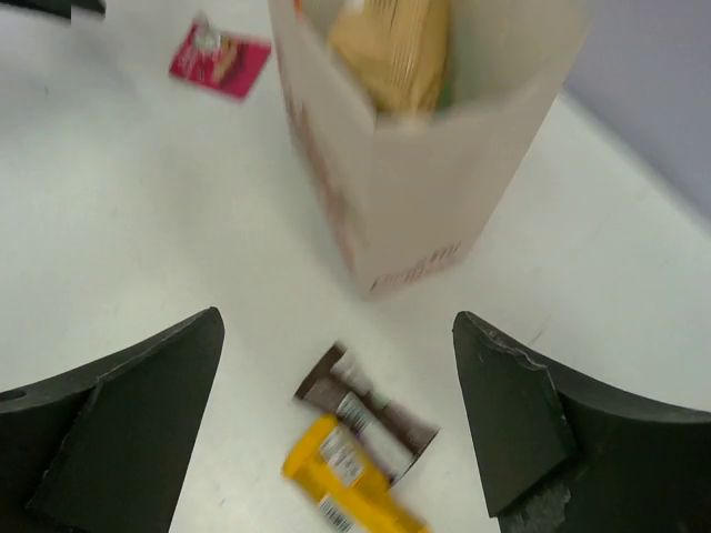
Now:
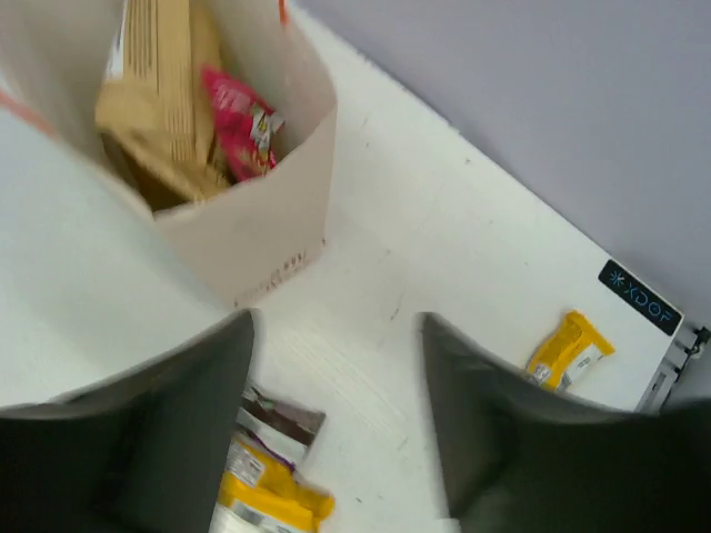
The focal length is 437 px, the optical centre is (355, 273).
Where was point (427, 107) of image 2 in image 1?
[604, 132]
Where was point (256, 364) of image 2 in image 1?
[374, 357]
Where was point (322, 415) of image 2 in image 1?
[435, 431]
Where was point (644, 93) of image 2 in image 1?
out of view
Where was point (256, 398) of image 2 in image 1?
[369, 390]
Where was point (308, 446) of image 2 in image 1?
[413, 460]
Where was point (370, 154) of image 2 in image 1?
[534, 169]
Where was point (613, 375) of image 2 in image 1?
out of view
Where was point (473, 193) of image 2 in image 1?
[647, 230]
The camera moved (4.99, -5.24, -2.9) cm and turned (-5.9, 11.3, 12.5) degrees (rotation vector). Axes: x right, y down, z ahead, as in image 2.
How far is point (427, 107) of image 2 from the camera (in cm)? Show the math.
Match in image 1: (604, 132)
Lens distortion: small
With the camera's turn undone = (604, 132) rotated by (5.9, -11.3, -12.5) degrees = (470, 54)
Disparity in y = 54 - 107 = -53 px
Pixels from centre = 54 - 273 = -219 px
Depth = (focal length × move down - pixels from centre × move ahead) / disparity = (437 × (-5.24) - (-219) × (-2.9)) / (-53) = (-2289.88 - 635.1) / (-53) = -2924.98 / (-53) = 55.2 cm
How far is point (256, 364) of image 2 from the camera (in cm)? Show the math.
Match in image 1: (374, 357)
Lens distortion: small
With the camera's turn undone = (374, 357) rotated by (5.9, -11.3, -12.5) degrees = (301, 315)
Disparity in y = 315 - 364 = -49 px
Pixels from centre = 315 - 273 = 42 px
Depth = (focal length × move down - pixels from centre × move ahead) / disparity = (437 × (-5.24) - 42 × (-2.9)) / (-49) = (-2289.88 - (-121.8)) / (-49) = -2168.08 / (-49) = 44.2 cm
